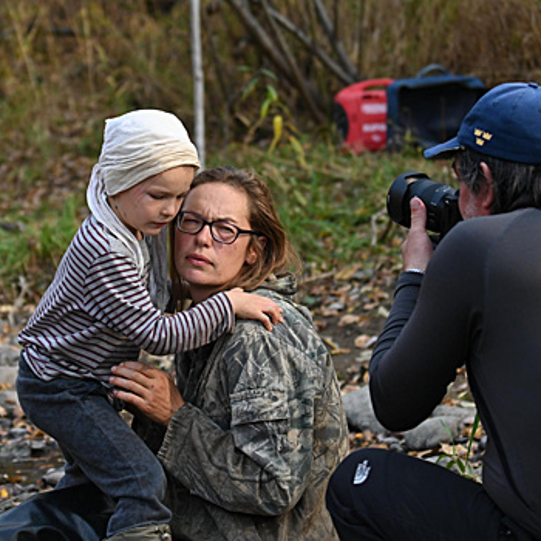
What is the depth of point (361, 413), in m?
4.12
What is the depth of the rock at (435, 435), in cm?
387.5
